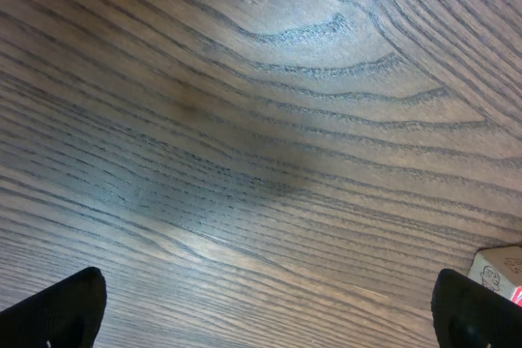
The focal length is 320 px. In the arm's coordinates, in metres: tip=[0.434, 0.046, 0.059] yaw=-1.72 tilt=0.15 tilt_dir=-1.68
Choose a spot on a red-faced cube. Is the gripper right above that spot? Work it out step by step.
Red-faced cube: pixel (507, 270)
Where the gripper would land: (242, 184)
Gap right in the picture ≈ 0.153 m
Gap up in the picture ≈ -0.057 m
Picture right, in the arm's axes = (cos(yaw), sin(yaw)) = (cos(-1.72), sin(-1.72)) = (-0.149, -0.989)
Picture up, in the arm's axes = (-sin(yaw), cos(yaw)) = (0.989, -0.149)
Move = gap right · picture right + gap up · picture up = 0.153 · (-0.149, -0.989) + (-0.057) · (0.989, -0.149) = (-0.079, -0.143) m
Target = tip + move = (0.434, 0.046) + (-0.079, -0.143) = (0.355, -0.097) m
Distance to move = √((-0.079)² + (-0.143)²) = 0.163 m
Lined up (within 0.02 m)? 0.163 ≥ 0.02, so no
